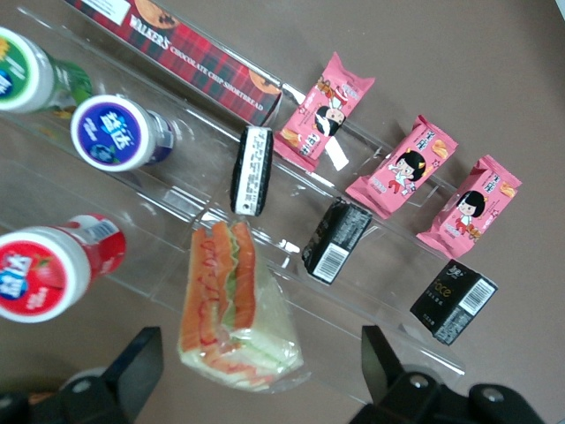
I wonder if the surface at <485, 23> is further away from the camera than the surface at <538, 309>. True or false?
false

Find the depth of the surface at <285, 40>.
402 mm

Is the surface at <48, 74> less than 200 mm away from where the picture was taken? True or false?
false

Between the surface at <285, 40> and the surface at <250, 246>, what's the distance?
280 mm

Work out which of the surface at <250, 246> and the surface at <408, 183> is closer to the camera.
the surface at <250, 246>

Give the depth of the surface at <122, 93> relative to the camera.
372 mm

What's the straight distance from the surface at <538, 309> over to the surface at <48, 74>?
634 mm

